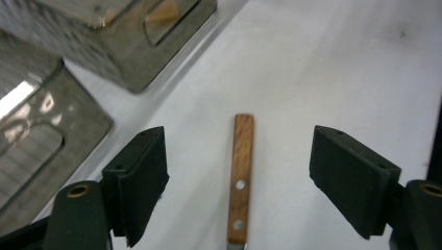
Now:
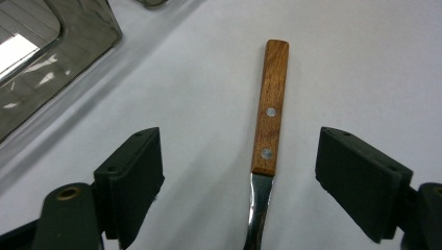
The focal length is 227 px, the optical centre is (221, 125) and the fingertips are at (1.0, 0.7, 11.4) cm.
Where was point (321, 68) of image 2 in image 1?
[284, 133]
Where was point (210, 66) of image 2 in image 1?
[188, 142]
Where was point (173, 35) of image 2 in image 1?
[156, 116]
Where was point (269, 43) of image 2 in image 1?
[236, 117]
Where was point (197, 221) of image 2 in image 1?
out of view
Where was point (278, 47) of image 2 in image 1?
[244, 121]
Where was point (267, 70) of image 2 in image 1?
[236, 144]
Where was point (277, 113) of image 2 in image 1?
[246, 184]
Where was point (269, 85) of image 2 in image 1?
[238, 159]
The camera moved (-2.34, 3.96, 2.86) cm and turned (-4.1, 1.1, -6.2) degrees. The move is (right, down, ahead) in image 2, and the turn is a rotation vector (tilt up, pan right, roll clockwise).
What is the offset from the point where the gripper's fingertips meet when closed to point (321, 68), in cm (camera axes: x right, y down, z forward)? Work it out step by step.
Same point in image 1: (284, 133)
Lens distortion: small
Corrected for the turn = (284, 133) rotated by (4.1, -1.1, 6.2) degrees = (279, 123)
Parallax in y = 123 - 68 = 55 px
Pixels from centre = 123 - 125 = -2 px
Depth = (focal length · move down - pixels from centre · move ahead) / parallax = (227 · 3.96 - (-2) · 2.86) / 55 = (898.92 - (-5.72)) / 55 = 904.64 / 55 = 16.4 cm
Right of the camera = (x - centre x) · depth / focal length = (321 - 221) · 16.4 / 227 = 7.2 cm
Down from the camera = (y - centre y) · depth / focal length = (68 - 125) · 16.4 / 227 = -4.1 cm
From the fingertips = (right, down, depth) - fingertips = (7.2, -4.1, 16.4) - (1.0, 0.7, 11.4) = (6.2, -4.8, 5.0) cm
Is that point where the fingertips would close? no
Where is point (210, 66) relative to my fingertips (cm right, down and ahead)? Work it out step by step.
Same point in image 1: (188, 142)
Lens distortion: small
Corrected for the turn = (188, 142) rotated by (4.1, -1.1, 6.2) degrees = (183, 122)
Parallax in y = 122 - 66 = 56 px
Pixels from centre = 122 - 125 = -3 px
Depth = (focal length · move down - pixels from centre · move ahead) / parallax = (227 · 3.96 - (-3) · 2.86) / 56 = (898.92 - (-8.58)) / 56 = 907.5 / 56 = 16.2 cm
Right of the camera = (x - centre x) · depth / focal length = (210 - 221) · 16.2 / 227 = -0.8 cm
Down from the camera = (y - centre y) · depth / focal length = (66 - 125) · 16.2 / 227 = -4.2 cm
From the fingertips = (right, down, depth) - fingertips = (-0.8, -4.2, 16.2) - (1.0, 0.7, 11.4) = (-1.8, -4.9, 4.8) cm
Is that point where the fingertips would close? no
